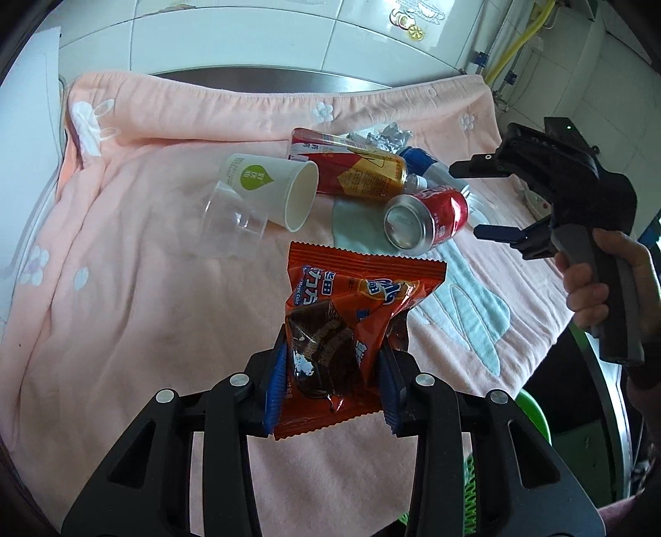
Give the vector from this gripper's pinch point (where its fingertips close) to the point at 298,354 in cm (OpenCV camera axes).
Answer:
(-1.4, 0.2, -2.8)

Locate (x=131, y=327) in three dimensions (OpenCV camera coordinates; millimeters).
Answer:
(-150, 45, 142)

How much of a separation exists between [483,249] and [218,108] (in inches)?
17.47

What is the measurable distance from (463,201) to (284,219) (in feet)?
0.684

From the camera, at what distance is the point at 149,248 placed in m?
0.187

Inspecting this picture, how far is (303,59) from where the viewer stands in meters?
0.324

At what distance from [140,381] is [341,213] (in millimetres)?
255

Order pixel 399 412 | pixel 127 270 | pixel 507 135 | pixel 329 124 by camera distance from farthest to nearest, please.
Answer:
pixel 329 124
pixel 127 270
pixel 507 135
pixel 399 412

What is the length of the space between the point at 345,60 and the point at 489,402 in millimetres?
509

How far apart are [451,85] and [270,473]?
0.675 metres

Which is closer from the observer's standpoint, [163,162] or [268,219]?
[268,219]

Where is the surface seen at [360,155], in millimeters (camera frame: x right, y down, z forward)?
(30, -123, 262)

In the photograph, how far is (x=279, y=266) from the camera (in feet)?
0.716

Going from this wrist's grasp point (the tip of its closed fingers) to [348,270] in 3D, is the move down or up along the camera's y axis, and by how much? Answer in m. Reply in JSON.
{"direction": "up", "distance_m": 0.033}

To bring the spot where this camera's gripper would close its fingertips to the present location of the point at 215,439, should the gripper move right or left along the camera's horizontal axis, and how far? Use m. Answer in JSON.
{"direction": "left", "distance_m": 0.030}

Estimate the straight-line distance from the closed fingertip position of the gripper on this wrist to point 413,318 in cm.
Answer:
11.8

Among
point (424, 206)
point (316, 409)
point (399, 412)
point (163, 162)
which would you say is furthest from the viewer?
point (163, 162)

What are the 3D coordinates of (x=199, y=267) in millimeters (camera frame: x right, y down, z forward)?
(-111, 0, 193)

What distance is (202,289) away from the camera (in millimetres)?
183

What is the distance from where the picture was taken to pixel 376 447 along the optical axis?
5.51 inches

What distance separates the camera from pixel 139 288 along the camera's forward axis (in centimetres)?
16.2

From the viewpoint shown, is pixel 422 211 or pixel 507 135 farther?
pixel 422 211

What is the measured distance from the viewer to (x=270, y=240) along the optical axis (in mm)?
234

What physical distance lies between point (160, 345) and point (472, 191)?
0.556 m

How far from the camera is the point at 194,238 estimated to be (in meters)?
0.210

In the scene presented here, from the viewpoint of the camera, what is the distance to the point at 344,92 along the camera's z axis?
0.385 meters

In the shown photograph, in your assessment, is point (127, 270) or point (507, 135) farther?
point (127, 270)
